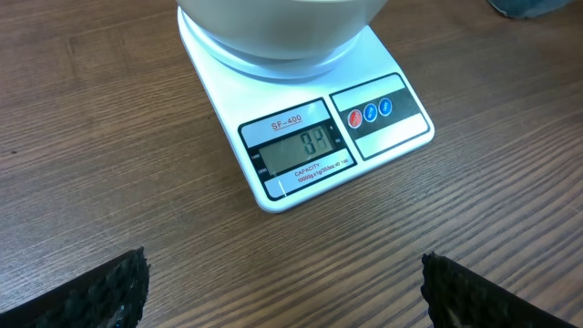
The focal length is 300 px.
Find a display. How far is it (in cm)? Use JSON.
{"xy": [290, 151], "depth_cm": 20.0}
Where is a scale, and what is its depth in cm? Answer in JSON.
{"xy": [322, 117], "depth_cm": 21.3}
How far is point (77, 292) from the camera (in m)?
0.066
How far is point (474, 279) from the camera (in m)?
0.075
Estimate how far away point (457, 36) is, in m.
0.308
